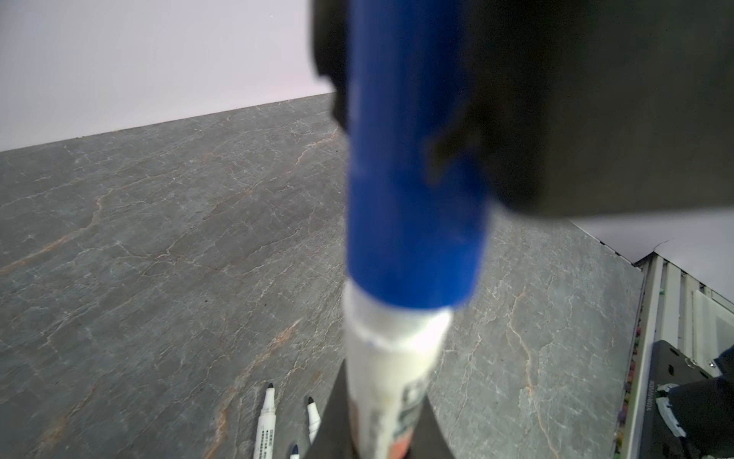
please estimate depth for point x=504, y=387
(in centimeters) Answer in JSON. -> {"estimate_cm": 27.8}
Which object has the greater depth, point x=83, y=216 or point x=71, y=364? Answer in JSON. -> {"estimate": "point x=83, y=216"}
Can you tell me which is farther away, point x=142, y=34 or point x=67, y=351? Answer in JSON. -> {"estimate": "point x=142, y=34"}
Of the two, point x=190, y=179 and point x=472, y=343, which one is farther back? Answer in JSON. -> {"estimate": "point x=190, y=179"}
Using depth, how far is point x=504, y=387 from point x=83, y=216, in centimeters? Answer in JSON. -> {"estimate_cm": 50.8}
